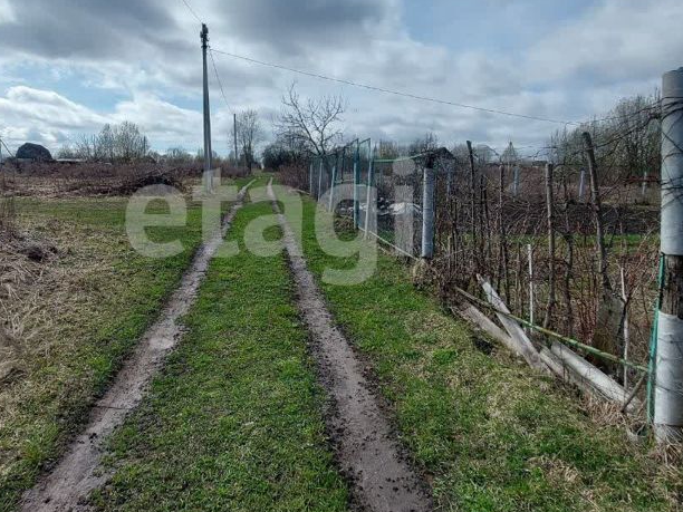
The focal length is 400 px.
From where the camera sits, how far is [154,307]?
5.00 m

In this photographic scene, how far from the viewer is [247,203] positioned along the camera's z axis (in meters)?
17.1

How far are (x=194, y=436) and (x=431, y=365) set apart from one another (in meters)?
2.24

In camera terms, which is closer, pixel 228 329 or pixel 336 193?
pixel 228 329

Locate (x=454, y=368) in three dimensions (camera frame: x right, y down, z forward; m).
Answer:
(0.96, 1.00, 3.99)

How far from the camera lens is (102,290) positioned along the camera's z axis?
17.7ft

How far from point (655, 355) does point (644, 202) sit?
3.35ft

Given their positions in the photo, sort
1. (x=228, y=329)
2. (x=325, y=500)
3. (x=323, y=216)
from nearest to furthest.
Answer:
(x=325, y=500) → (x=228, y=329) → (x=323, y=216)

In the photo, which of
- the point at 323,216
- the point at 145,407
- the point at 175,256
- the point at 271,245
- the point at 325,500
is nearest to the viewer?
the point at 325,500

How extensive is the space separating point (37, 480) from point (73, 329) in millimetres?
2300

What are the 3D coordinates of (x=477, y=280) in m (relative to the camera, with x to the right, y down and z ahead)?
(1.61, 0.27, 5.46)

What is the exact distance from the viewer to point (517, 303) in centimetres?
456

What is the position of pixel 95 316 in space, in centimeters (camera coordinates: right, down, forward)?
(-304, 74, 456)

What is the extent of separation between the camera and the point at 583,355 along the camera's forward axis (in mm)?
3898

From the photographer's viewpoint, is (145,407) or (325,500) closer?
(325,500)

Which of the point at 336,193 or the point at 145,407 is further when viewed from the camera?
the point at 336,193

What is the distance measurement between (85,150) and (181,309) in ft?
127

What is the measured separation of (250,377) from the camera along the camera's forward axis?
3579mm

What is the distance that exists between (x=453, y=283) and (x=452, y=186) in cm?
143

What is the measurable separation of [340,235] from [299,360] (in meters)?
6.31

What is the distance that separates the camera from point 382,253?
8244 millimetres

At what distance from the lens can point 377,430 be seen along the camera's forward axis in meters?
3.12

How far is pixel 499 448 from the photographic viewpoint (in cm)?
296
